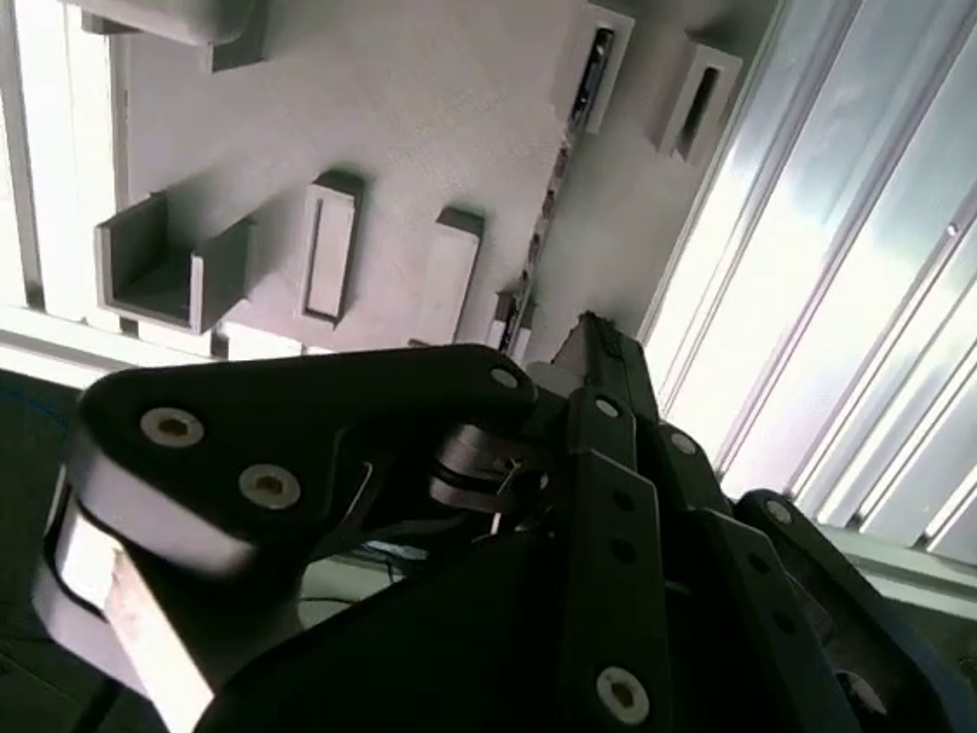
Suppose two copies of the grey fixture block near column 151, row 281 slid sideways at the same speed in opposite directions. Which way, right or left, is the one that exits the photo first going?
left
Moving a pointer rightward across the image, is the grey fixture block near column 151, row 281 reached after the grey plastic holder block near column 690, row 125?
no
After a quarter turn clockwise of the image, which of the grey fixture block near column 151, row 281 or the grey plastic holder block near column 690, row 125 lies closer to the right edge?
the grey plastic holder block
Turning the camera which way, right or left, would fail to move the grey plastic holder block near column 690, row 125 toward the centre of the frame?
left
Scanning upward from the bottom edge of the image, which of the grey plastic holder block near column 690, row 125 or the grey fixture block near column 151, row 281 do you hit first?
the grey fixture block
